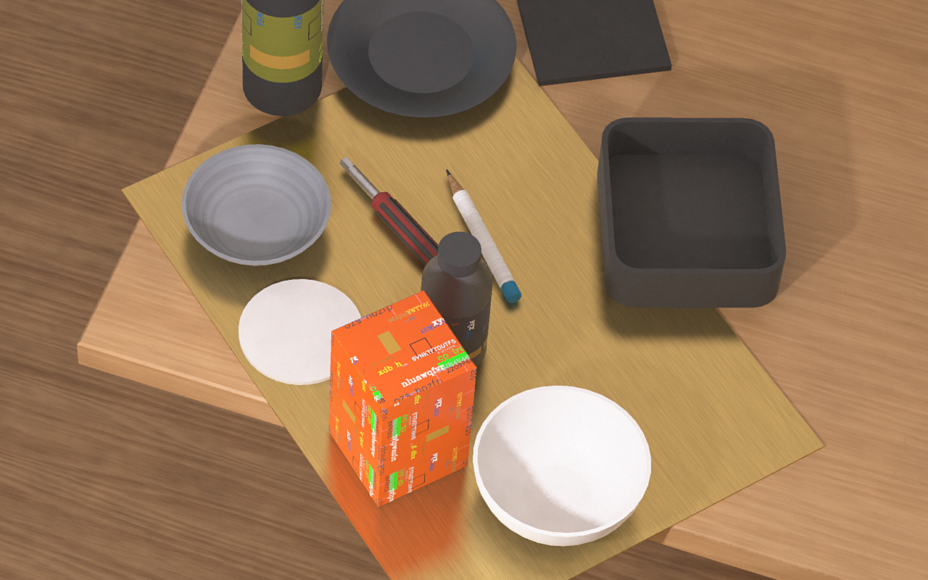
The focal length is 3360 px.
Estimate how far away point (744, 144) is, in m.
2.513
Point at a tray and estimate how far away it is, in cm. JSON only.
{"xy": [690, 212], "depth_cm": 249.0}
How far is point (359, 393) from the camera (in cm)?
226.4
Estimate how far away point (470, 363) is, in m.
2.255
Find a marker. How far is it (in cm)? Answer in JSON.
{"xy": [485, 241], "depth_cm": 245.5}
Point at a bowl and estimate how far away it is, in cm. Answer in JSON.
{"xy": [561, 465], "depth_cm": 235.6}
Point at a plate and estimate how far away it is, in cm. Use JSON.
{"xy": [422, 53], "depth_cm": 256.5}
